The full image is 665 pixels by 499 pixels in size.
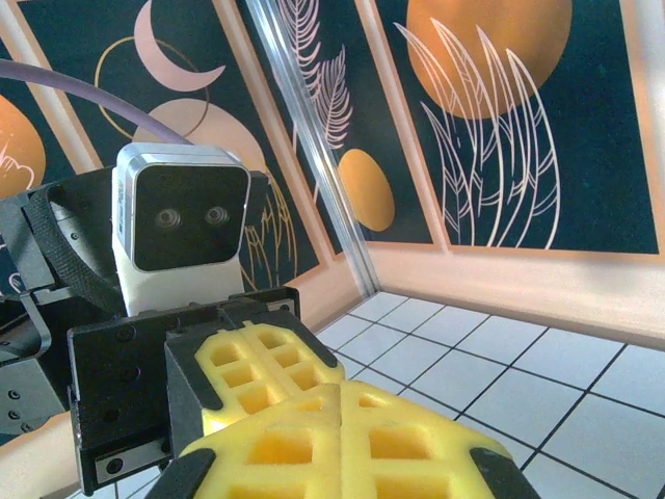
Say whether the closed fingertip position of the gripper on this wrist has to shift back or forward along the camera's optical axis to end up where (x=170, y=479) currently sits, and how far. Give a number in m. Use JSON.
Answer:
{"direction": "back", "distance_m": 0.036}

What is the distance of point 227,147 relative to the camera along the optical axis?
801 mm

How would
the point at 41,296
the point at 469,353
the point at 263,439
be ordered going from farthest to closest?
the point at 469,353, the point at 41,296, the point at 263,439

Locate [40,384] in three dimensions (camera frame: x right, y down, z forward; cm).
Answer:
(-15.4, 6.9, 21.4)

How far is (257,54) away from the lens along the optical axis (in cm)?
81.9

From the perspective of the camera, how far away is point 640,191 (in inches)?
17.36

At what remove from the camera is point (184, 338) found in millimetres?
140

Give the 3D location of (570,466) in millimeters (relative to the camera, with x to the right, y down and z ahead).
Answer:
(228, 203, 388)

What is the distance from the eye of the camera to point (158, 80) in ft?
2.400

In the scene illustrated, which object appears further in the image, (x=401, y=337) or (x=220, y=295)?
(x=401, y=337)

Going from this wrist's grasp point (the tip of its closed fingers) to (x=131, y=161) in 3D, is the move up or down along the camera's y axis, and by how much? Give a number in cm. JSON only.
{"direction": "up", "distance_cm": 6.4}

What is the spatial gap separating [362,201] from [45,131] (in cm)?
57.5

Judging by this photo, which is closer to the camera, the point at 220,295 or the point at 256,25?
the point at 220,295

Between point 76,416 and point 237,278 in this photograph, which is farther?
point 237,278

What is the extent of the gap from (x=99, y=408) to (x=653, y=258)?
54.9 centimetres

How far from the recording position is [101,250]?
206mm

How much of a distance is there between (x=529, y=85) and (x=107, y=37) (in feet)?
2.186

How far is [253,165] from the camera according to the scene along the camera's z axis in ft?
2.725

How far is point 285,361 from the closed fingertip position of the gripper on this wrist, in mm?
53

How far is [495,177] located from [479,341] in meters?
0.245

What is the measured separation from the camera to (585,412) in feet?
1.429

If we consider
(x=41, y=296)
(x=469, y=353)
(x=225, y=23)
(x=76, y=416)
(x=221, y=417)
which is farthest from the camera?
(x=225, y=23)

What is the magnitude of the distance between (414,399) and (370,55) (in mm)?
534

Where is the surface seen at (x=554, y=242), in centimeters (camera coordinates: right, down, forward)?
(30.1, -1.5, 55.2)

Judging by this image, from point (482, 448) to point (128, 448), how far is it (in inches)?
5.76

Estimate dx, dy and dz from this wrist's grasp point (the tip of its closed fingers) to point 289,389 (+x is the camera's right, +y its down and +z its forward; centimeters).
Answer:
(-1.5, 0.7, 3.4)

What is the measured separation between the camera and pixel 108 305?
0.213 meters
